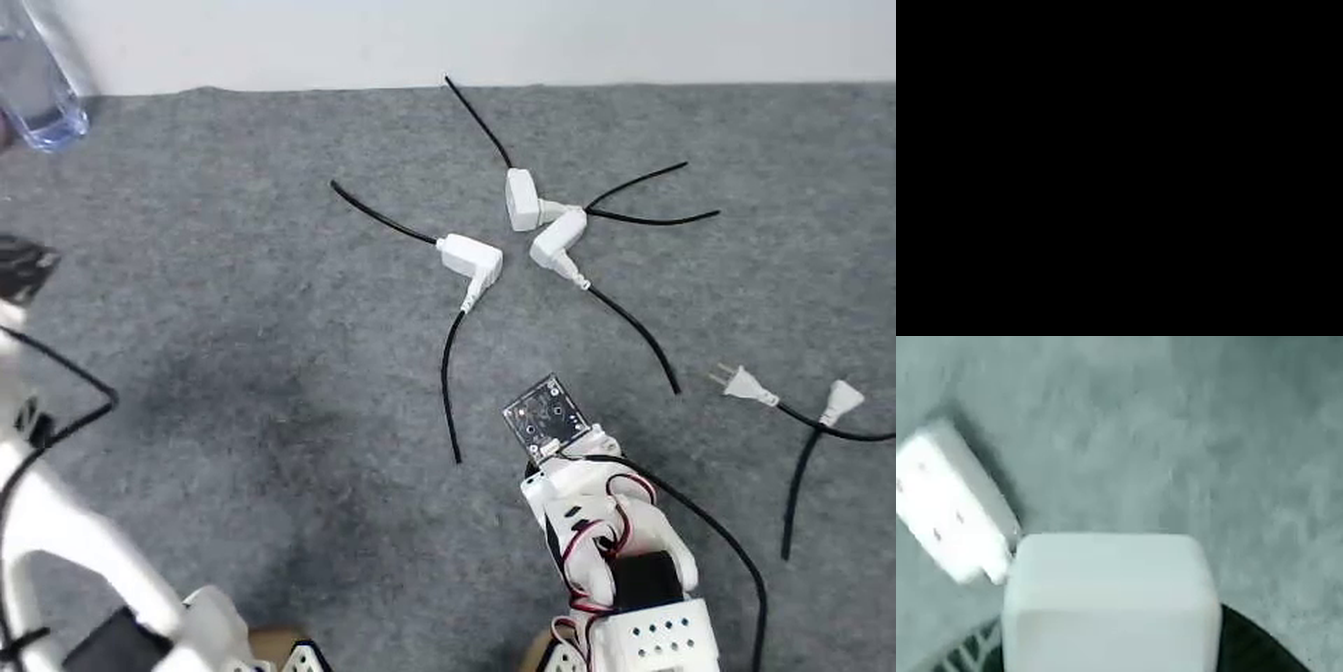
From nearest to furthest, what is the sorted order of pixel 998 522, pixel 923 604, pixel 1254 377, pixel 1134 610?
1. pixel 1134 610
2. pixel 1254 377
3. pixel 998 522
4. pixel 923 604

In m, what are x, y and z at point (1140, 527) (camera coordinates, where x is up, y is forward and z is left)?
(-0.008, 0.254, -0.008)

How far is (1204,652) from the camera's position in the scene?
108 millimetres

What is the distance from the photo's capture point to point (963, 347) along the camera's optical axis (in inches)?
10.25

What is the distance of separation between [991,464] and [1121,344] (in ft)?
0.22

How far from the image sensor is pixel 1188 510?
0.25 metres

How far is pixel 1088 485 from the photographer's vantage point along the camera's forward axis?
0.26m

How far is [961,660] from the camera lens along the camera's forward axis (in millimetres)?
108

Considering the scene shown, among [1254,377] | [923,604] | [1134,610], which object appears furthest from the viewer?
[923,604]

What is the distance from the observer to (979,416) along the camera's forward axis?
0.26 metres

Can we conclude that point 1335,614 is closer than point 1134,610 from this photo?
No

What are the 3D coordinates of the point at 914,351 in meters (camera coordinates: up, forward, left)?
(0.057, 0.267, 0.076)

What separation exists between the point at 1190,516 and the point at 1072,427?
0.05m

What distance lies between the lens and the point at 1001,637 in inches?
4.44

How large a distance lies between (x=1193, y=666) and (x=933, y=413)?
0.19 metres

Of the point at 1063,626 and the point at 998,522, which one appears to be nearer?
the point at 1063,626

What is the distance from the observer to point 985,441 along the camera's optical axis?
0.872 feet

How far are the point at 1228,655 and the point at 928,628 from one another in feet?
0.68

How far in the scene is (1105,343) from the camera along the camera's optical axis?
0.24m

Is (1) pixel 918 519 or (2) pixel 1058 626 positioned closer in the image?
(2) pixel 1058 626

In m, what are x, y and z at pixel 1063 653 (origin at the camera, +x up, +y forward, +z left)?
(-0.023, 0.107, 0.008)
